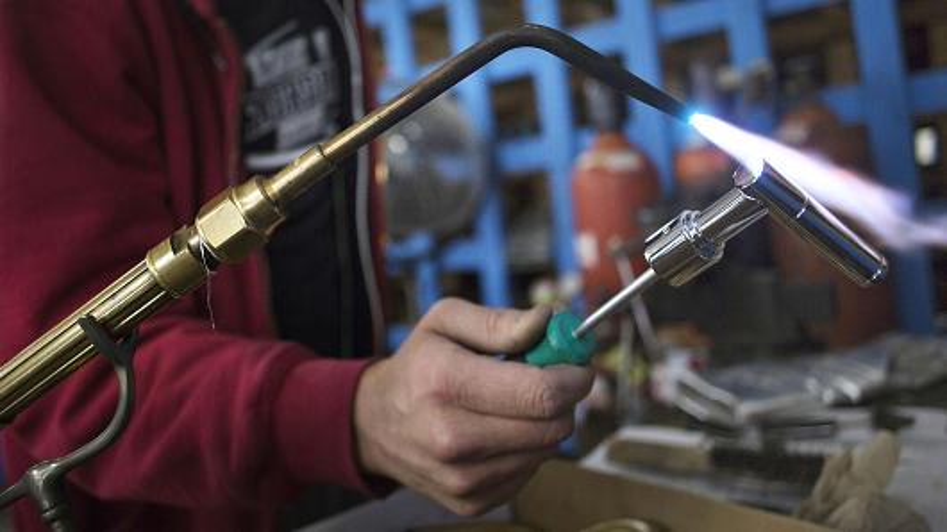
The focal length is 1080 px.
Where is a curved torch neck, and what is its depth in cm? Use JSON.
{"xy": [454, 75], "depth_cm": 55.3}
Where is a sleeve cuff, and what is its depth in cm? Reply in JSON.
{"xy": [322, 425], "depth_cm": 70.5}
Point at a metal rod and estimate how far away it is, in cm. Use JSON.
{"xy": [617, 302], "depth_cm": 64.1}
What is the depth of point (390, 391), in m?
0.687
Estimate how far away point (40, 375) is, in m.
0.575
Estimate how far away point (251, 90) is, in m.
0.884
